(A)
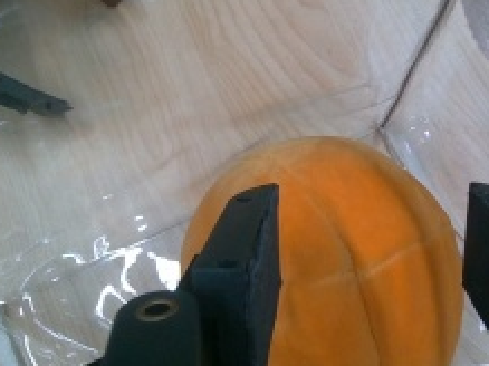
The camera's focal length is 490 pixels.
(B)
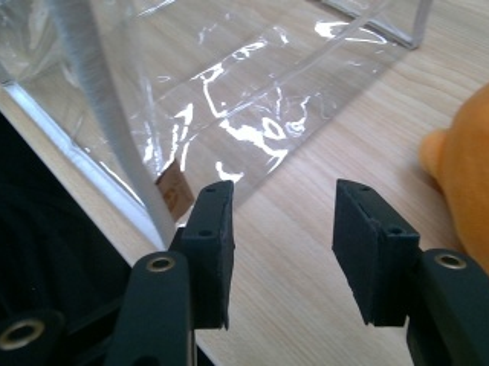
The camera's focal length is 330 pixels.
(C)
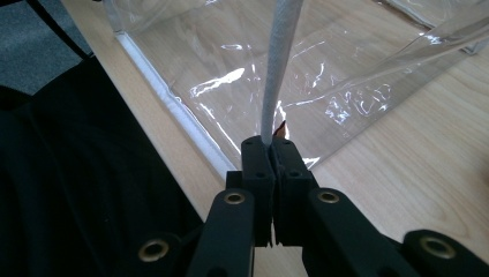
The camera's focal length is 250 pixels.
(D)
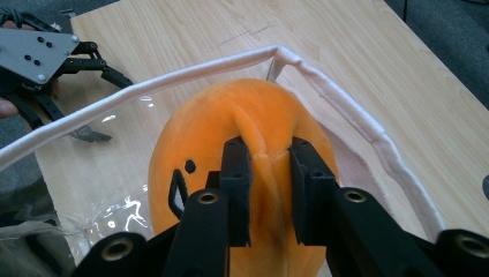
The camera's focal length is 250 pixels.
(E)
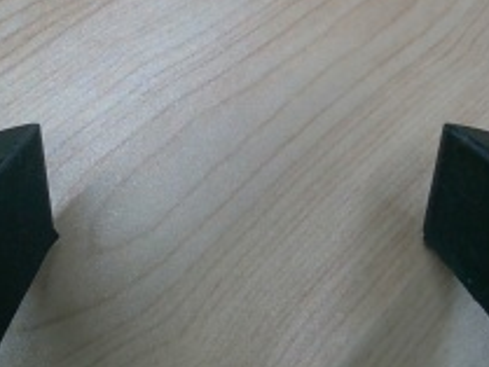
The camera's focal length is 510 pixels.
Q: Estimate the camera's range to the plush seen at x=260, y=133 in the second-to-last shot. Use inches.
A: 3.7
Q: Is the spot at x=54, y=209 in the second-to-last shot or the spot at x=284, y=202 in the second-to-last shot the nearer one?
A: spot at x=284, y=202 in the second-to-last shot
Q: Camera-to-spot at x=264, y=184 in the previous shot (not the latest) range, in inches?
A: 3.5
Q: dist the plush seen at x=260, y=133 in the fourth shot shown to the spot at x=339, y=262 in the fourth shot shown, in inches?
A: 1.9
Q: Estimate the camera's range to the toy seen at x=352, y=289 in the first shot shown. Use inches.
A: 5.3
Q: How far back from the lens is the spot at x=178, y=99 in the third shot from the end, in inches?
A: 7.6
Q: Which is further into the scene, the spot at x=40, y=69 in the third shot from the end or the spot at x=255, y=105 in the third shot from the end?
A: spot at x=40, y=69 in the third shot from the end
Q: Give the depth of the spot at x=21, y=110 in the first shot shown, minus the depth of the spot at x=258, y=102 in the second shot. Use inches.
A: 2.2
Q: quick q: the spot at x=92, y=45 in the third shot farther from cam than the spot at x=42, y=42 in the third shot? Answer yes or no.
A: No.
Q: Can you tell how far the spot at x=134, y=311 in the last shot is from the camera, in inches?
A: 3.7
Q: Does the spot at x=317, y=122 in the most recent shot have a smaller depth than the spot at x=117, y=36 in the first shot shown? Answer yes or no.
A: Yes.
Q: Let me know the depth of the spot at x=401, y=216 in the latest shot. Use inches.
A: 4.2
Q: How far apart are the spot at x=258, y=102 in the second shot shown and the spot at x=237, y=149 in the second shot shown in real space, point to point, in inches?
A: 1.7
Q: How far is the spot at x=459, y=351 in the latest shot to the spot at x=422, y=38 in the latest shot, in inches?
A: 2.9
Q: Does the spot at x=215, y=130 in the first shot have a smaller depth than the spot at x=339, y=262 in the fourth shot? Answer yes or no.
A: No.
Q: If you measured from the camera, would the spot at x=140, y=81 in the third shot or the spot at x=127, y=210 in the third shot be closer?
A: spot at x=127, y=210 in the third shot
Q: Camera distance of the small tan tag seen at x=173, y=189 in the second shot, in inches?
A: 6.2
